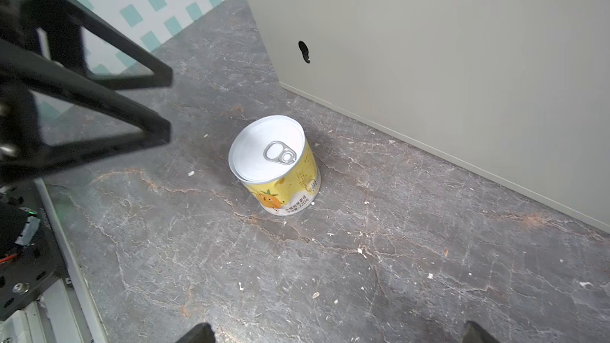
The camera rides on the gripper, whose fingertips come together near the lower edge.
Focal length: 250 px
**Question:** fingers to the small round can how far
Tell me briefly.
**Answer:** Around 0.166 m to the small round can.

